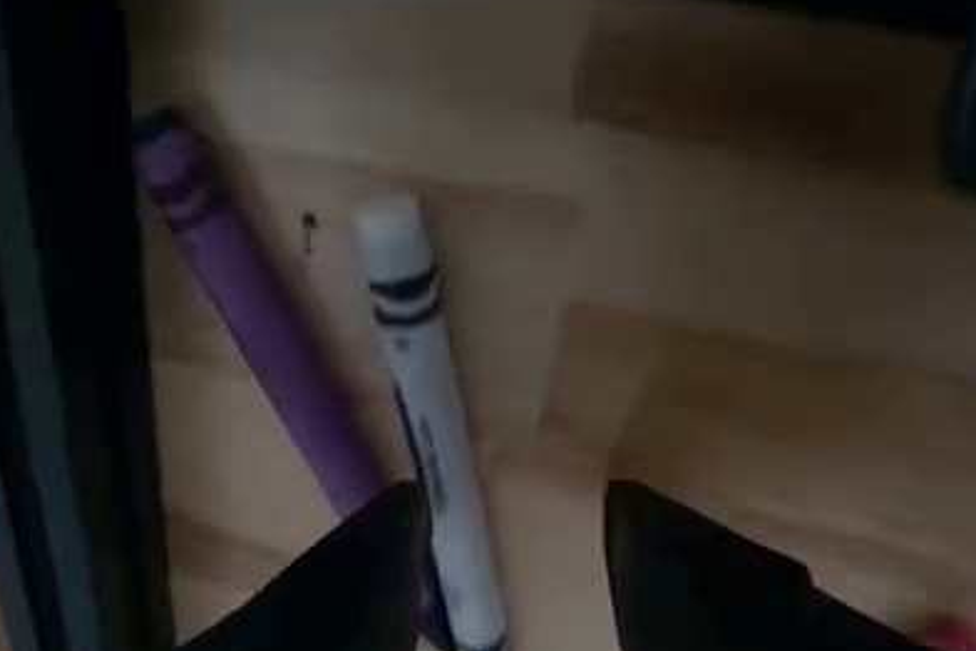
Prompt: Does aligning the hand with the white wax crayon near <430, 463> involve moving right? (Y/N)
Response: N

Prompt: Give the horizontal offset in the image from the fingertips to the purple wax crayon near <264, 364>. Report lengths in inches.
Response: 1.4 in left

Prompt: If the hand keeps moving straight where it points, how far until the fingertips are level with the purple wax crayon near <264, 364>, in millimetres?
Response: 6 mm

